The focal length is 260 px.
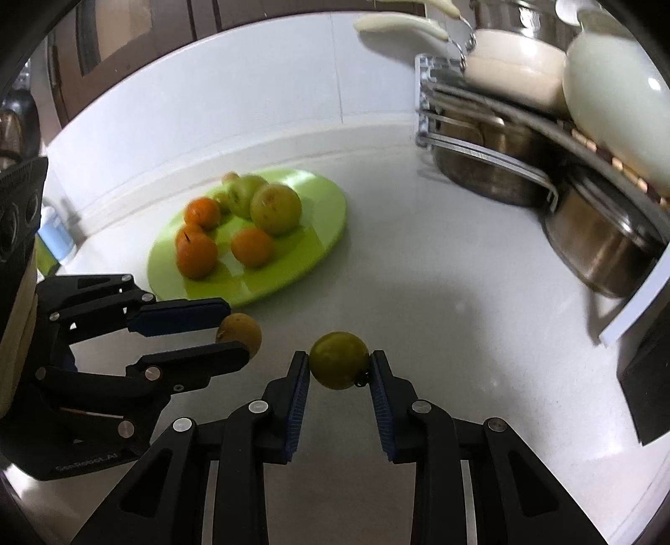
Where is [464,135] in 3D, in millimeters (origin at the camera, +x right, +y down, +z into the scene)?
(140, -170, 227)

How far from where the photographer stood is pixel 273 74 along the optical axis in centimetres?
27.2

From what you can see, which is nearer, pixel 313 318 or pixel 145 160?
pixel 313 318

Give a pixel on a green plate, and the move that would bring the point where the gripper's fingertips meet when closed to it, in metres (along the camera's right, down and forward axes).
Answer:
(322, 210), offset (-0.017, -0.112, 0.113)

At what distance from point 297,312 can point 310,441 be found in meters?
0.09

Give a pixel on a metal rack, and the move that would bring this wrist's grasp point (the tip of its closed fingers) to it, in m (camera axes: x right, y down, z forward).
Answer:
[488,153], offset (0.153, -0.175, 0.077)

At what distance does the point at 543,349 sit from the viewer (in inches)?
5.63

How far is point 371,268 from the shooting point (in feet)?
0.68

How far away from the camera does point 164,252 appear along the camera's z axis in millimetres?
232

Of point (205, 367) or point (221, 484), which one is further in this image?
point (205, 367)

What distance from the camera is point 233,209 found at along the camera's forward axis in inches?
9.70

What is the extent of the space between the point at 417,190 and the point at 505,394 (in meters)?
0.24

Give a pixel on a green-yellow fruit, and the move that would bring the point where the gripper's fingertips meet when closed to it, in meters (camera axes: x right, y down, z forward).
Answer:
(339,359), offset (-0.001, -0.006, -0.021)

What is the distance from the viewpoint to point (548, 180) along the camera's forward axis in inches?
7.09

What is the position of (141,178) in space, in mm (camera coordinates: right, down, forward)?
(-352, -196, 331)

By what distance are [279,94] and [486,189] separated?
31.9 cm

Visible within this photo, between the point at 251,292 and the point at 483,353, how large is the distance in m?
0.17

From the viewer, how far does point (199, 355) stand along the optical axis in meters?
0.10

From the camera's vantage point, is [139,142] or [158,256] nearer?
[158,256]

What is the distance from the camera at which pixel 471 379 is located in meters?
0.14
